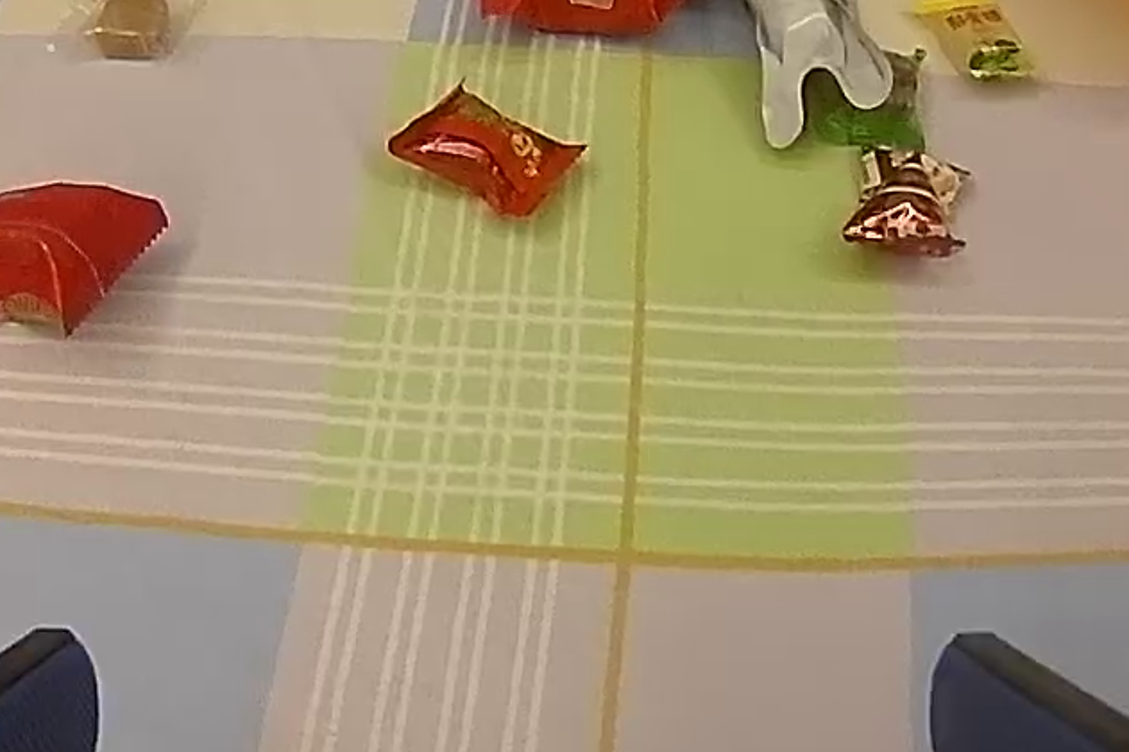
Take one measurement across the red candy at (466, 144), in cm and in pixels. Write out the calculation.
True span: about 4.7 cm
Edges: (413, 118), (557, 189)
Span in pixels = sqrt((557 - 413)^2 + (189 - 118)^2) = 161 px
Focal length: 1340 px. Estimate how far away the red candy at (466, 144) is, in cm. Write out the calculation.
Depth = focal length * true span / span in pixels = 1340 * 4.7 / 161 = 39.1 cm
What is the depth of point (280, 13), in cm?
43.2
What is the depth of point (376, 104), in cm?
40.8
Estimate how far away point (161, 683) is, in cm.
29.8
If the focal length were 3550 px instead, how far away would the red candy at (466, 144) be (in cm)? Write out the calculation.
Depth = focal length * true span / span in pixels = 3550 * 4.7 / 161 = 103.6 cm
